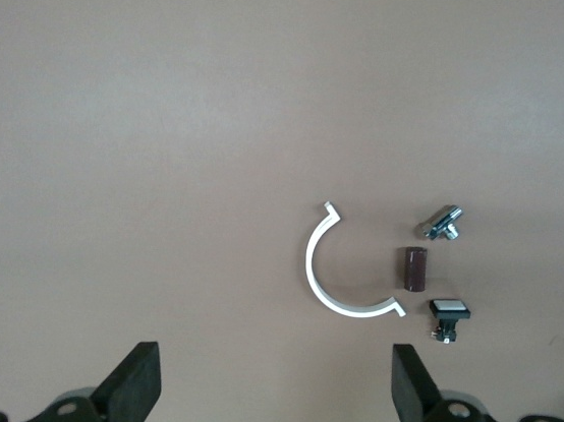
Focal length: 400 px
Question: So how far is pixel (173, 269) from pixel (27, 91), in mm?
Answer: 323

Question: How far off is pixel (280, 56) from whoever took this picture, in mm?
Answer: 544

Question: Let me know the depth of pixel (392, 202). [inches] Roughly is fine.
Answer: 22

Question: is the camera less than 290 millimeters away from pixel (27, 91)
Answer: nope

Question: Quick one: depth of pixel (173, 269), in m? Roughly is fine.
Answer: 0.60

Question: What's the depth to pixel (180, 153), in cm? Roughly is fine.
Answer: 57

